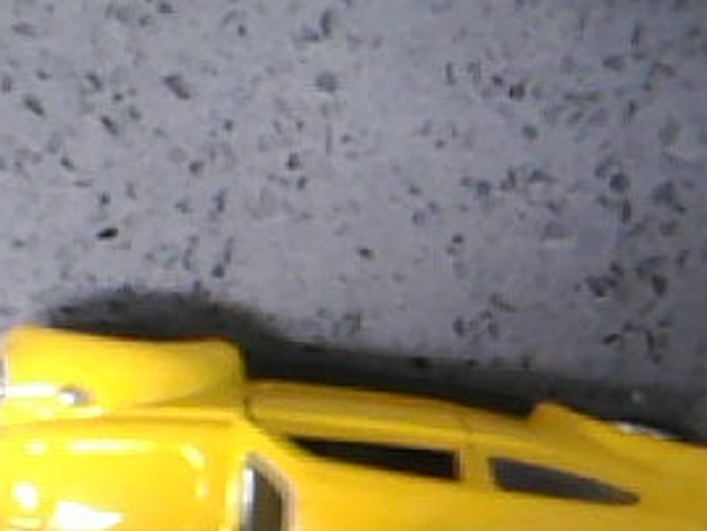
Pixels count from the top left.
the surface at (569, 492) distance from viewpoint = 5.7 inches
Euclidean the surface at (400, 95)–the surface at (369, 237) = 0.7 inches
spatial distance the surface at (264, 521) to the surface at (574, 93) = 2.8 inches
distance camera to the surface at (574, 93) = 6.8 inches
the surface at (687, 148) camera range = 6.8 inches
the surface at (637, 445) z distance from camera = 6.2 inches
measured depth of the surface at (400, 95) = 6.7 inches
